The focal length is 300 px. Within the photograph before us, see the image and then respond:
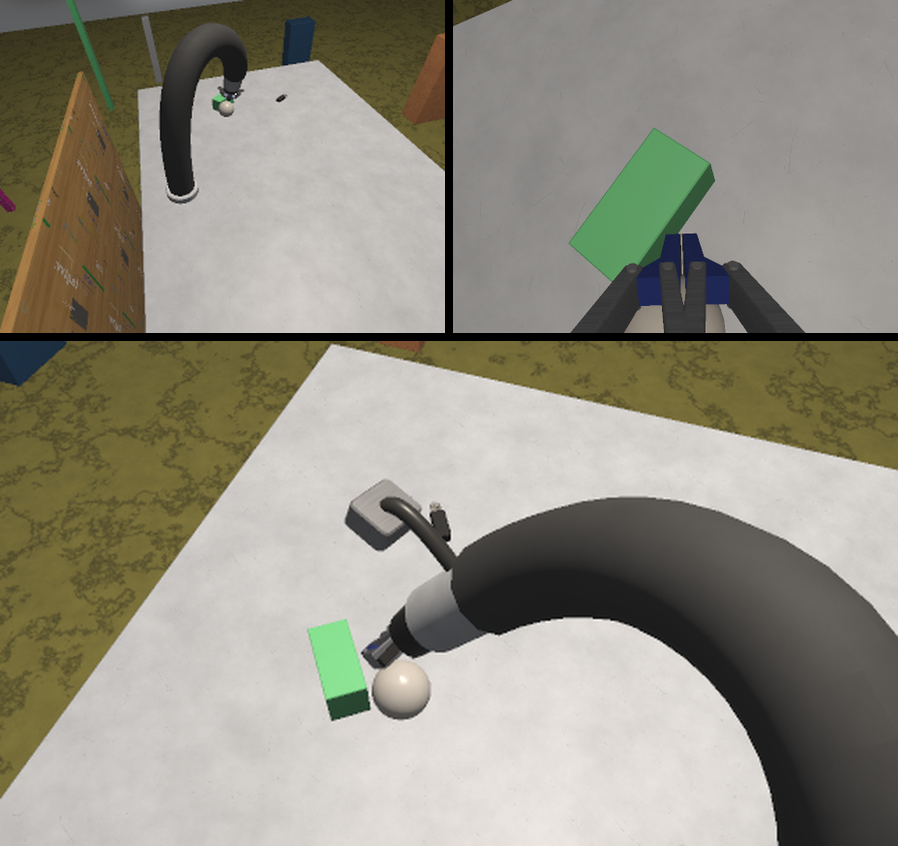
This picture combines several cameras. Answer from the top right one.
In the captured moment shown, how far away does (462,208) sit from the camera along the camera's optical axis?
0.240m

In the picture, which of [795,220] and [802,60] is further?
[802,60]

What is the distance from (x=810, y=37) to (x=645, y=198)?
170 mm

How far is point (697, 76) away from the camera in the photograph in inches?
9.14

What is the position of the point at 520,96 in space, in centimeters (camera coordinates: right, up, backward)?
(-13.4, 6.0, -25.9)

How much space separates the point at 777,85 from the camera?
0.218m

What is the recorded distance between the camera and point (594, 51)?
257 mm

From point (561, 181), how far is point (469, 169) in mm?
86

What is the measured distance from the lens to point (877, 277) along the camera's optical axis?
176 mm

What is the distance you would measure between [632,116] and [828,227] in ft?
0.507

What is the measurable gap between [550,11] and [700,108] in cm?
17.5

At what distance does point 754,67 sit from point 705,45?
4.3 centimetres

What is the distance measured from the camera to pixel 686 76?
234 mm

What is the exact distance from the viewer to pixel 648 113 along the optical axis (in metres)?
0.231

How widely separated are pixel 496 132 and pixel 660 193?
174mm

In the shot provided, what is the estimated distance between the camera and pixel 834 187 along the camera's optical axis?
7.61 inches

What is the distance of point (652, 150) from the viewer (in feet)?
0.566

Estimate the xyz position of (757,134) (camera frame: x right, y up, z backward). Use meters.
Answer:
(0.057, 0.022, -0.212)

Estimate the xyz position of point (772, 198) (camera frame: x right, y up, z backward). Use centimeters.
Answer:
(6.3, -2.1, -19.8)
